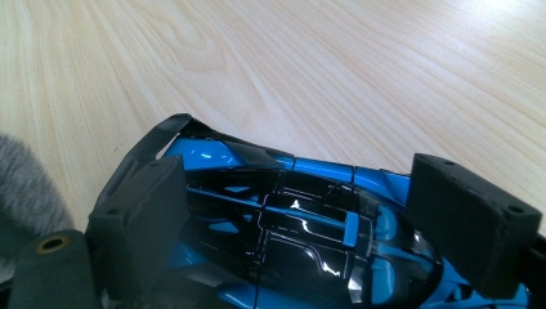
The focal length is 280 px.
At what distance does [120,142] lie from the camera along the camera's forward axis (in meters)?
0.16

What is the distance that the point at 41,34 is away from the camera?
0.23 metres

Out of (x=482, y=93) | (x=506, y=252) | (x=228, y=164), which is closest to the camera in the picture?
(x=506, y=252)

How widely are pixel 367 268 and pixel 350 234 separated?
1.2 centimetres

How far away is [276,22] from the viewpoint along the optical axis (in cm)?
21.5

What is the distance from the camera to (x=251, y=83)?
180mm

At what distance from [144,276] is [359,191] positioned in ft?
0.24

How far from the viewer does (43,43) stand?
0.730 feet

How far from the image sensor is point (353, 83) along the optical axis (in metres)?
0.17

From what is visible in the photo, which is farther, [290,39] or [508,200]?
[290,39]

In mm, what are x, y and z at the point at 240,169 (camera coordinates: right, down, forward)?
(-13, 6, 110)

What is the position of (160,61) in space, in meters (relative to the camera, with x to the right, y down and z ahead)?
(-0.080, -0.066, 0.199)

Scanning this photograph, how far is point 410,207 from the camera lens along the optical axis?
0.09 metres

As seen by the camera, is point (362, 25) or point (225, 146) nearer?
point (225, 146)

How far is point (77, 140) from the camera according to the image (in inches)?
6.41

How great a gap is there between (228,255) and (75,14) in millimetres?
269

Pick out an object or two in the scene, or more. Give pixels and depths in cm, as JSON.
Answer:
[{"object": "blue car", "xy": [290, 218], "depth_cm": 9.2}]

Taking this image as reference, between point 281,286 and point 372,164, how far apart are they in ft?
0.26
